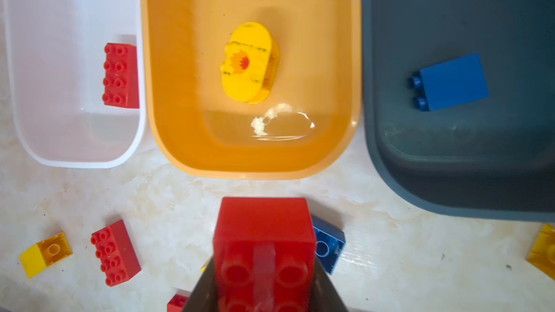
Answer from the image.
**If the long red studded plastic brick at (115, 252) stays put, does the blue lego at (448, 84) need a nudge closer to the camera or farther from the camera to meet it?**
Farther.

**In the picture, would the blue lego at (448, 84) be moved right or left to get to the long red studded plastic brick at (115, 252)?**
Left.

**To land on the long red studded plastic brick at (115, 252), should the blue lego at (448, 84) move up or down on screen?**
Down.

